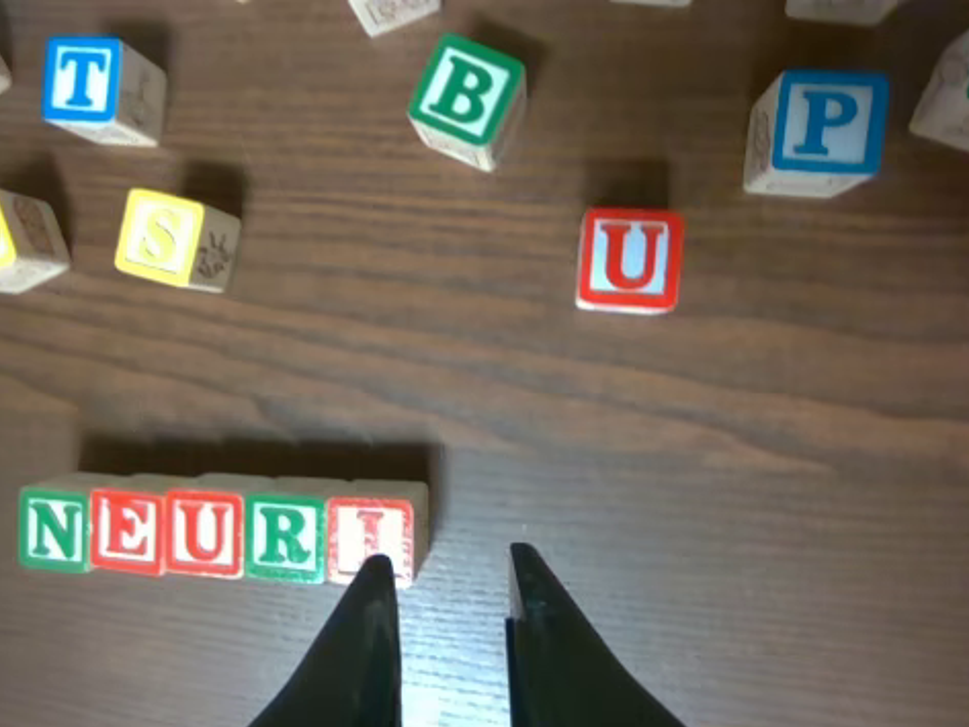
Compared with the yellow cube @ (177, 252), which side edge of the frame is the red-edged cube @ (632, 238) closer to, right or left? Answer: right
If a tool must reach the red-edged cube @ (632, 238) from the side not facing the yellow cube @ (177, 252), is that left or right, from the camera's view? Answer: right
